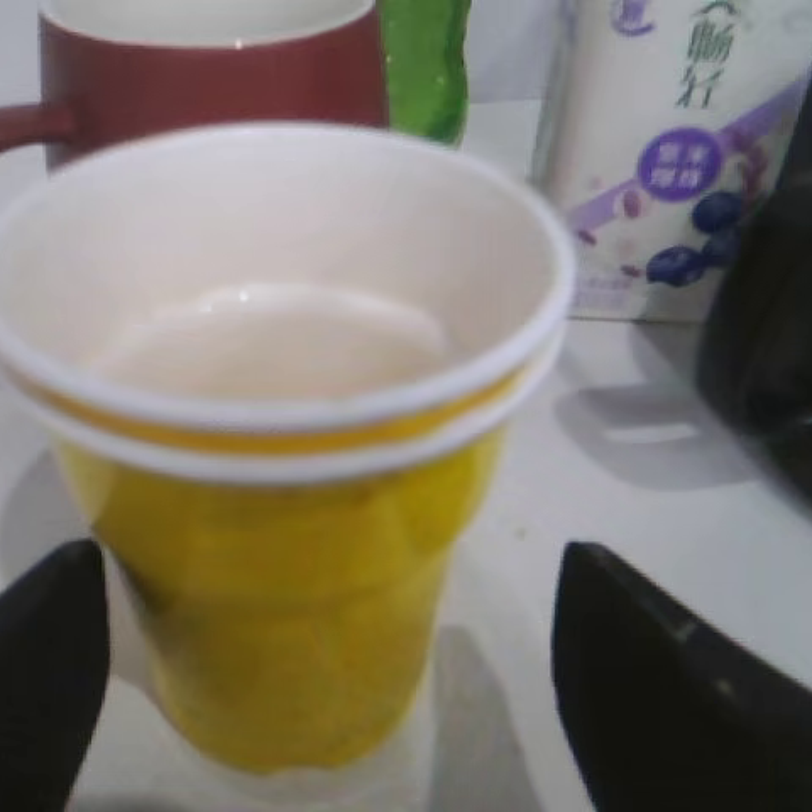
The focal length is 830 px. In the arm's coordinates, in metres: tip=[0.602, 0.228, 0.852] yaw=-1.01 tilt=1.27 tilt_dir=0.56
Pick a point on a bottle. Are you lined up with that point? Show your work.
Bottle: pixel (422, 29)
Where the gripper would land if lowered straight down: (315, 713)
Gap right in the picture ≈ 0.030 m
Gap up in the picture ≈ 0.195 m
Picture right, in the arm's axes = (cos(yaw), sin(yaw)) = (cos(-1.01), sin(-1.01)) = (0.532, -0.847)
Picture up, in the arm's axes = (-sin(yaw), cos(yaw)) = (0.847, 0.532)
Move = gap right × picture right + gap up × picture up = 0.030 × (0.532, -0.847) + 0.195 × (0.847, 0.532) = (0.181, 0.078) m
Target = tip + move = (0.602, 0.228) + (0.181, 0.078) = (0.783, 0.306) m
Length of the move = √(0.181² + 0.078²) = 0.197 m
Lined up (within 0.02 m)? 0.197 ≥ 0.02, so no
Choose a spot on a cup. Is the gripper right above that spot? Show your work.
Cup: pixel (132, 68)
Where the gripper would land if lowered straight down: (315, 713)
Gap right in the picture ≈ -0.040 m
Gap up in the picture ≈ 0.097 m
Picture right, in the arm's axes = (cos(yaw), sin(yaw)) = (cos(-1.01), sin(-1.01)) = (0.532, -0.847)
Picture up, in the arm's axes = (-sin(yaw), cos(yaw)) = (0.847, 0.532)
Move = gap right × picture right + gap up × picture up = -0.040 × (0.532, -0.847) + 0.097 × (0.847, 0.532) = (0.061, 0.085) m
Target = tip + move = (0.602, 0.228) + (0.061, 0.085) = (0.663, 0.313) m
Length of the move = √(0.061² + 0.085²) = 0.105 m
Lined up (within 0.02 m)? 0.105 ≥ 0.02, so no
